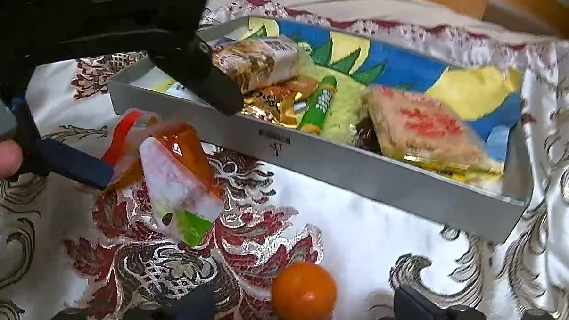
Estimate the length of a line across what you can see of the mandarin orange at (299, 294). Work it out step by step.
Actual size: about 3.3 cm
Endpoints: (271, 287), (335, 303)
Apparent size = sqrt((335 - 271)^2 + (303 - 287)^2) = 66 px
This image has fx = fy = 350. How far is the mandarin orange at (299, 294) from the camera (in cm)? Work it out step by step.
Depth = focal length * actual size / apparent size = 350 * 3.3 / 66 = 17.5 cm
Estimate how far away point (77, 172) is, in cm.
17.5
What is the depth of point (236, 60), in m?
0.247
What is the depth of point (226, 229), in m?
0.208
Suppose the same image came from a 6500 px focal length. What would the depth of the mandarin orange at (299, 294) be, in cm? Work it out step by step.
Depth = focal length * actual size / apparent size = 6500 * 3.3 / 66 = 325.0 cm
